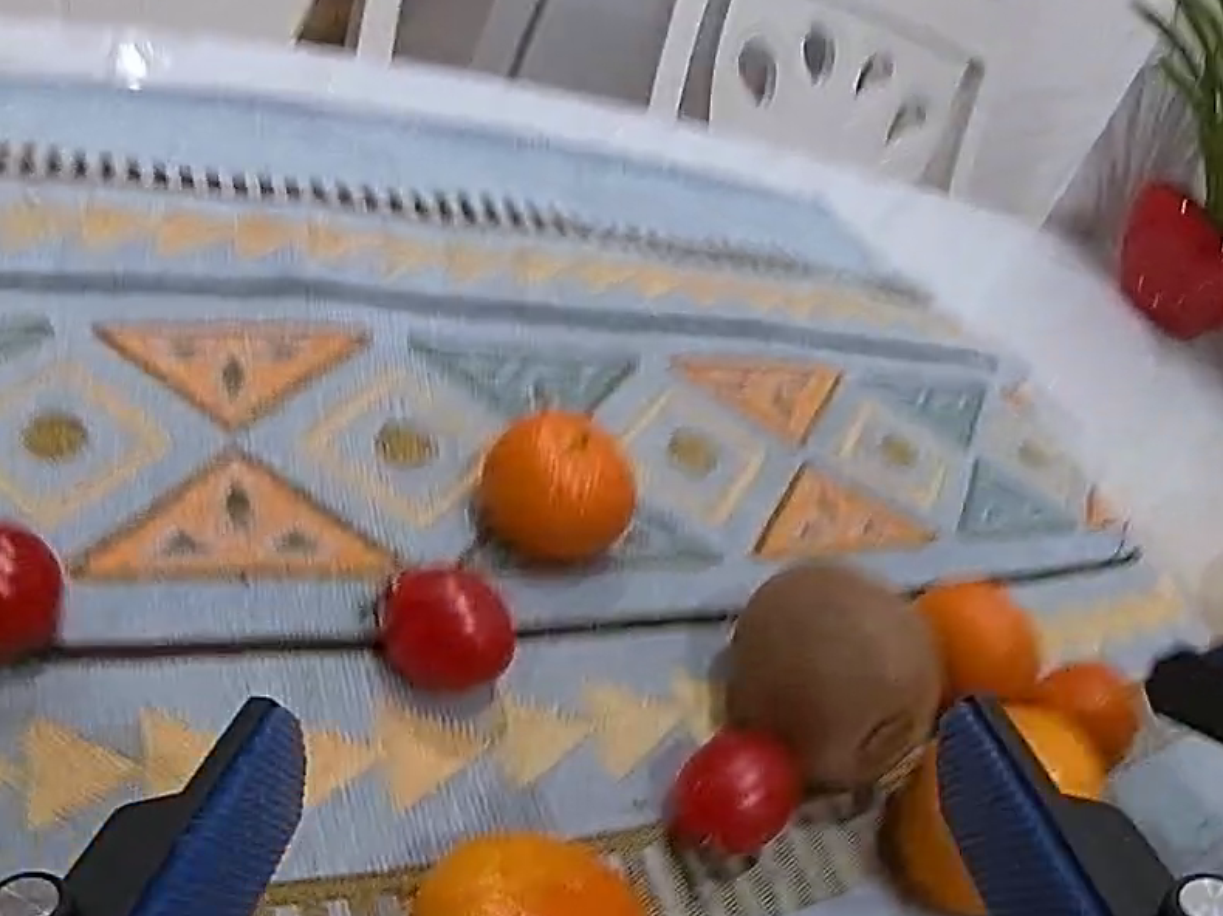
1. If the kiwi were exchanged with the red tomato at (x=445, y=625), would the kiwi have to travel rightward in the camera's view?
No
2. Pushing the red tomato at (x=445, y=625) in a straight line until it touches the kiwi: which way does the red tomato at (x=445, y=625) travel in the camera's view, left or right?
Right
